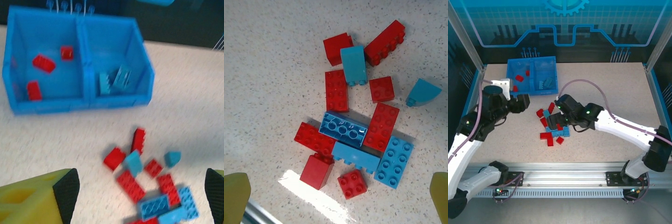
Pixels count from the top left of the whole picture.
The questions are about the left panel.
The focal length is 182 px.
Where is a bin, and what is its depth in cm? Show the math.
Pixel: (51, 106)
Edges: (3, 61), (145, 50)
Span in pixels = sqrt((145 - 3)^2 + (61 - 50)^2) = 142 px
Real span ≈ 30.5 cm
Depth = focal length * real span / span in pixels = 182 * 30.5 / 142 = 39.1 cm
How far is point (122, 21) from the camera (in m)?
0.503
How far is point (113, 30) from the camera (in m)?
0.516
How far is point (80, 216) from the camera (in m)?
0.341
